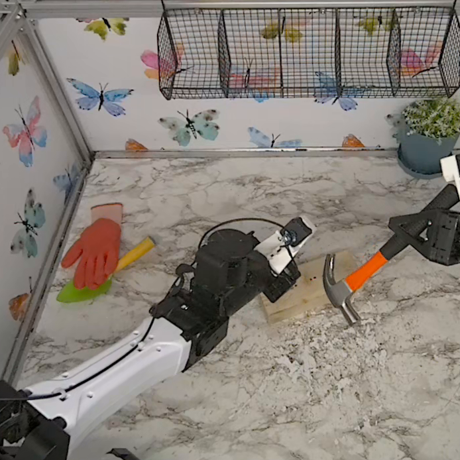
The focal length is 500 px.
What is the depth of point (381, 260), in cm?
70.4
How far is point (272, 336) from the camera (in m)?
0.93
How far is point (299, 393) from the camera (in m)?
0.87
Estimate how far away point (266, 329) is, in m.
0.94
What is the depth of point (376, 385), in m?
0.88
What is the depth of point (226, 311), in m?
0.66
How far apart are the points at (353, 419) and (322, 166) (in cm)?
58.9
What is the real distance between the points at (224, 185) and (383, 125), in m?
0.41
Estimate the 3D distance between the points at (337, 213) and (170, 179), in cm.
40.5
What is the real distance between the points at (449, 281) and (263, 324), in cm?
38.4
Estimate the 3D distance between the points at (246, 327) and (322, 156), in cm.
48.7
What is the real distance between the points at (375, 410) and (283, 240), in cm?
34.7
